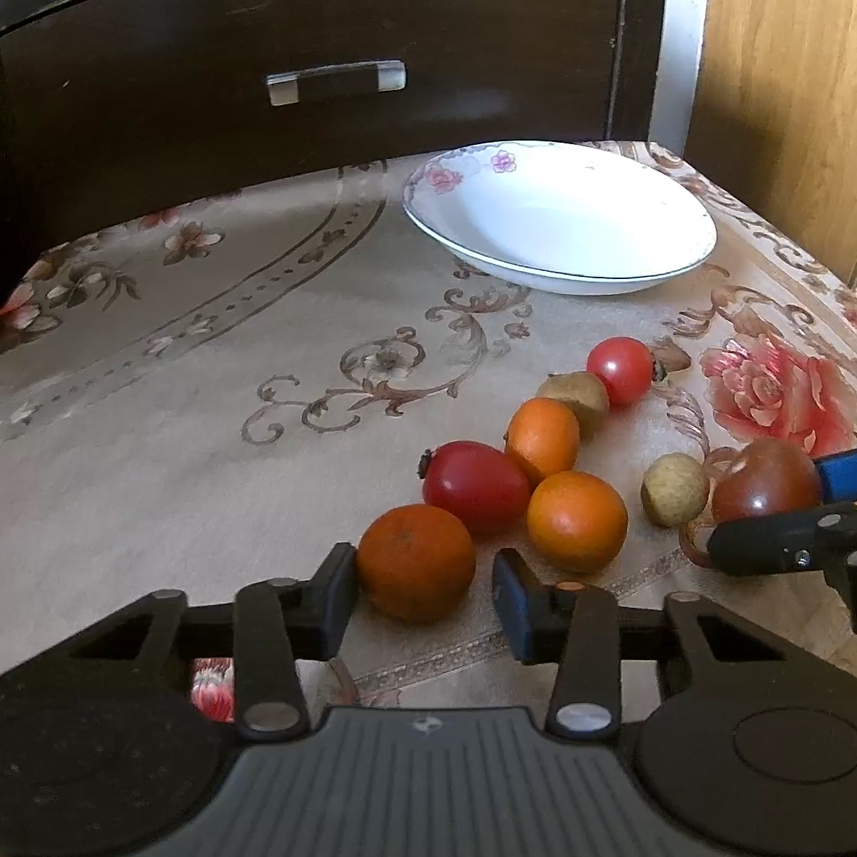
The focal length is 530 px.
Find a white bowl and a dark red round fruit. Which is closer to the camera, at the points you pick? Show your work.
White bowl: pixel (562, 218), depth: about 31.3 cm
Dark red round fruit: pixel (475, 482), depth: about 16.5 cm
Comparison: 16.5 < 31.3
Answer: dark red round fruit
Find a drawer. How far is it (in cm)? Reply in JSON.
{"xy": [138, 102], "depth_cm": 26.3}
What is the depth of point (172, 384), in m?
0.226
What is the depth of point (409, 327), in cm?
25.3
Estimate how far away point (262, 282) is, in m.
0.280
